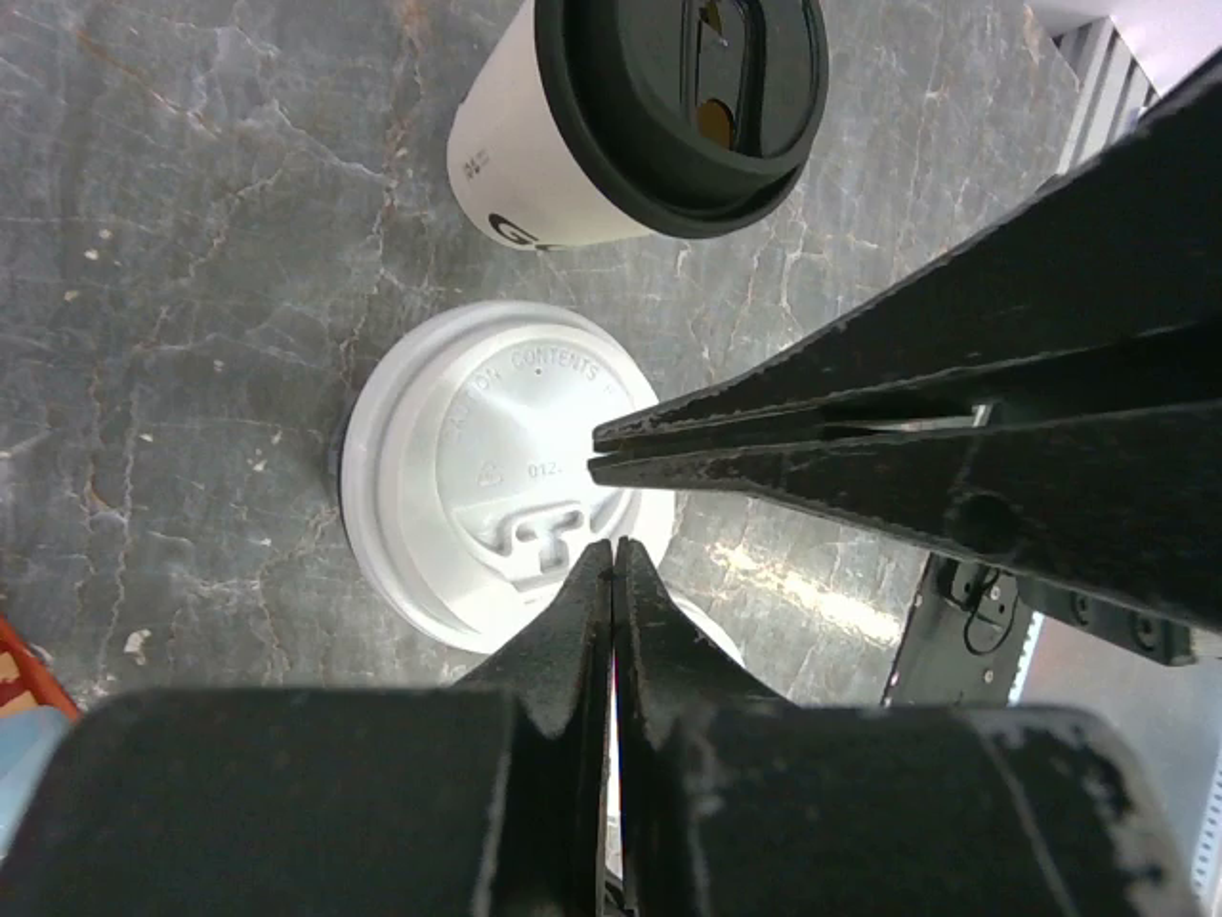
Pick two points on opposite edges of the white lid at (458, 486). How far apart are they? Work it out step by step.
Real span ~ 8.5 cm
Endpoints: (351, 545), (648, 384)
Span in pixels = sqrt((648 - 351)**2 + (545 - 384)**2) = 338 px
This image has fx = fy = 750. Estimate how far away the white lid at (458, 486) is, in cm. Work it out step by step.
Distance = focal length * real span / span in pixels = 750 * 8.5 / 338 = 18.9 cm
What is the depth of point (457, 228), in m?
0.277
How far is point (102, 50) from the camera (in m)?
0.218
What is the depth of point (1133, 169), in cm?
6.9
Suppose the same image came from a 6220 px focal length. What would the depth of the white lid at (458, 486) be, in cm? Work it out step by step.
Distance = focal length * real span / span in pixels = 6220 * 8.5 / 338 = 156.4 cm
